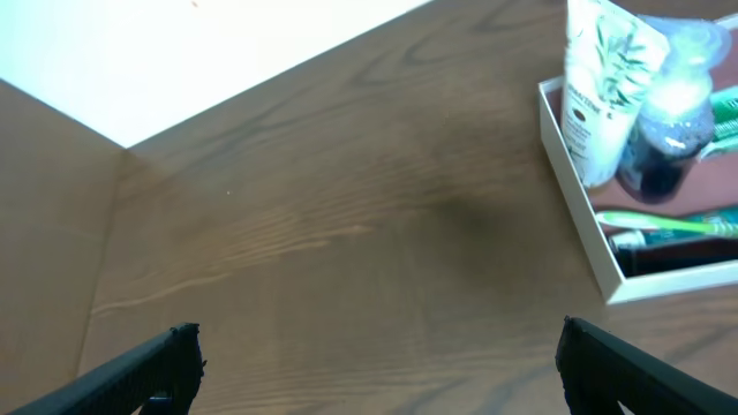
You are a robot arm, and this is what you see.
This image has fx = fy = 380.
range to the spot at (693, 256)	31.6 centimetres
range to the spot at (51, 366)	53.8 centimetres
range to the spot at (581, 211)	32.0 centimetres
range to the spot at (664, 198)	33.5 centimetres
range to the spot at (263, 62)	63.6 centimetres
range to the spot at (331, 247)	47.2 centimetres
